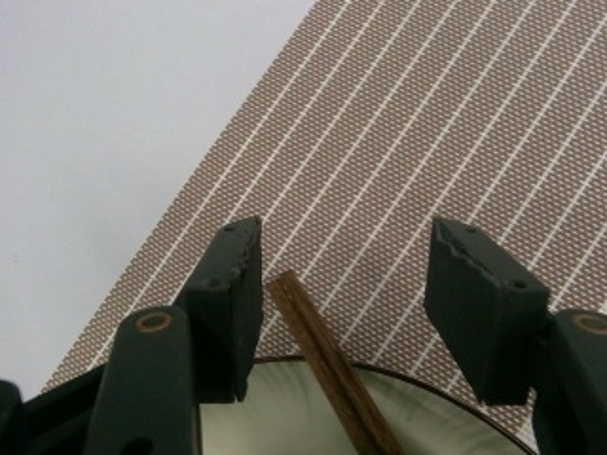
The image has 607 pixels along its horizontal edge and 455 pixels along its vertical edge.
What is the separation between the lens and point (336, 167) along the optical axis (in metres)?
0.160

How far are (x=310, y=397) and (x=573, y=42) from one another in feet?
0.521

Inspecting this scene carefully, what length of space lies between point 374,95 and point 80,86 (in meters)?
0.135

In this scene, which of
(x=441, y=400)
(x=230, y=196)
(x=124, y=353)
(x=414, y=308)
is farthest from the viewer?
(x=230, y=196)

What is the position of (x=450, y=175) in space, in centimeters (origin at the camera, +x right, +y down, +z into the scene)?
(5.4, -1.9, 15.2)

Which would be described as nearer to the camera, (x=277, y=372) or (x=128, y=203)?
(x=277, y=372)

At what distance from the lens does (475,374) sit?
79mm

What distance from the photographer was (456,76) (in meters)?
0.157

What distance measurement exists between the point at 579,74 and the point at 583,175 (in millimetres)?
38

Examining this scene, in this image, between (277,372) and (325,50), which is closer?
(277,372)

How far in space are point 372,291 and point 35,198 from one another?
0.155 m

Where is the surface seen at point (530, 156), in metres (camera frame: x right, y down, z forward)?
(0.082, -0.026, 0.147)

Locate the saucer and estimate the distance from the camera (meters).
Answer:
[308, 418], 0.134 meters

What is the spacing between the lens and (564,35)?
0.498 feet

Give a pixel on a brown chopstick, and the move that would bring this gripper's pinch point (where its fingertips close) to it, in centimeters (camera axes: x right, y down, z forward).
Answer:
(327,364), offset (-0.4, 3.1, 0.6)

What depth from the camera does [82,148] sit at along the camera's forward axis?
0.185m

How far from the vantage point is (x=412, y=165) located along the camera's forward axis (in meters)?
0.155

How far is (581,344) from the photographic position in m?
0.062

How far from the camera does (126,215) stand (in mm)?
175
